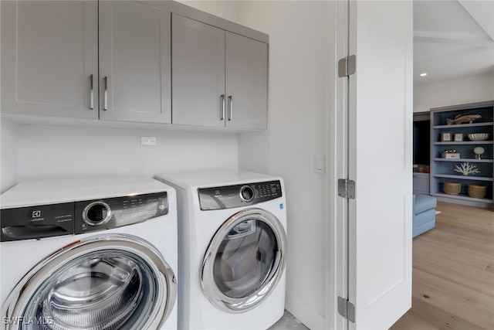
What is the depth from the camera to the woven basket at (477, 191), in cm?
471.9
